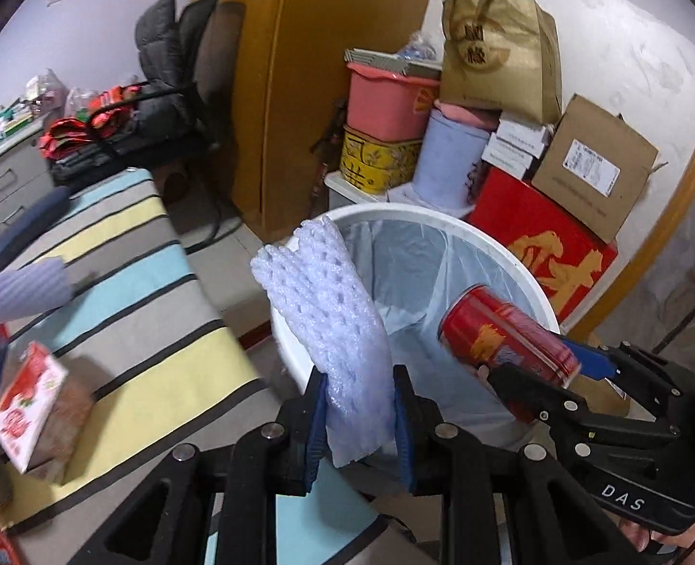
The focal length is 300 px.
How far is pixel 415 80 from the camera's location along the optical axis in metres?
0.607

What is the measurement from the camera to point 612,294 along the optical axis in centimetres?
59.1

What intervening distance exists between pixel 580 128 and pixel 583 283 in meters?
0.389

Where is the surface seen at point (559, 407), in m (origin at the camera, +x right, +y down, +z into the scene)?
(0.091, 0.053, 0.095)

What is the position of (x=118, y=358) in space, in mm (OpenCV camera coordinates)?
(-151, 47, 148)

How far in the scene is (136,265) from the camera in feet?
0.670

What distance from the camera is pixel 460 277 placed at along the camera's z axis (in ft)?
1.031

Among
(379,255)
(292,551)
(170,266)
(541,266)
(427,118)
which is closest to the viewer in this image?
(292,551)

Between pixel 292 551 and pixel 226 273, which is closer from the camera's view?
pixel 292 551

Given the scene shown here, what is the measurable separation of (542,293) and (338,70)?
0.782 meters

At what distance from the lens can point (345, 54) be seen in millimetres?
653

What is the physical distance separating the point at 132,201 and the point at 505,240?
2.623ft

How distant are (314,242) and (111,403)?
0.515 feet

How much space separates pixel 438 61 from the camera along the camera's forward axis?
0.710 metres

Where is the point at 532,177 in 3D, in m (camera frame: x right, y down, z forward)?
(0.447, -0.264, 0.593)

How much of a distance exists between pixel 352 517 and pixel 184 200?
1302 millimetres

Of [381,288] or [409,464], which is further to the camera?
[381,288]

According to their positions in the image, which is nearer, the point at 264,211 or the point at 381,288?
the point at 381,288

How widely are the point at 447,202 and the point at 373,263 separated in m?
0.560

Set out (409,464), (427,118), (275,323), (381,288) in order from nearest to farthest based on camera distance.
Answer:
(409,464)
(275,323)
(381,288)
(427,118)

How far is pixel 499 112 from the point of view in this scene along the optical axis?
58.8 cm

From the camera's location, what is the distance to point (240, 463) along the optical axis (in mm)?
60

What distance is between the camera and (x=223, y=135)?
0.732m
